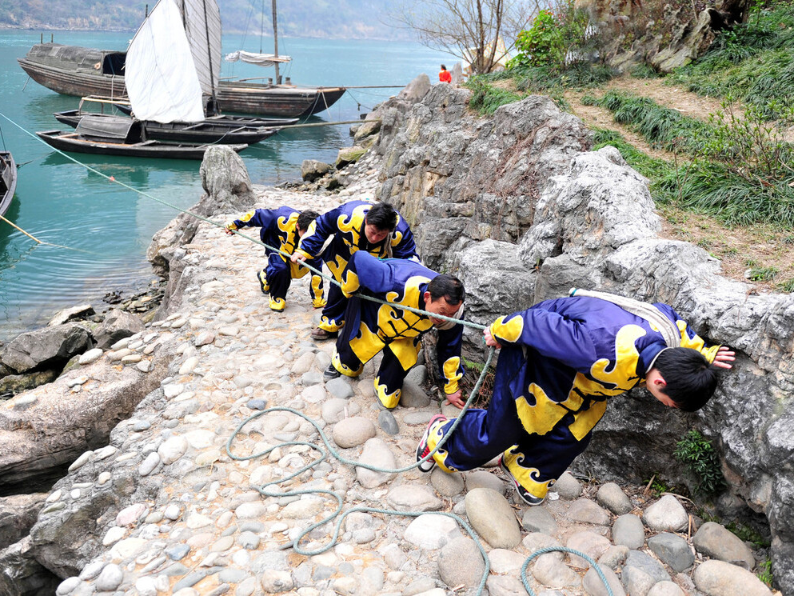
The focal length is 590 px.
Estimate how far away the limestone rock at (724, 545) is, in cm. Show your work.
Edges: (695, 532), (755, 562)
Physical size ~ 32.0 cm
Size in pixels = sqrt((755 - 695)**2 + (562 - 532)**2) = 67 px
Depth = focal length * physical size / size in pixels = 590 * 32.0 / 67 = 281.8 cm
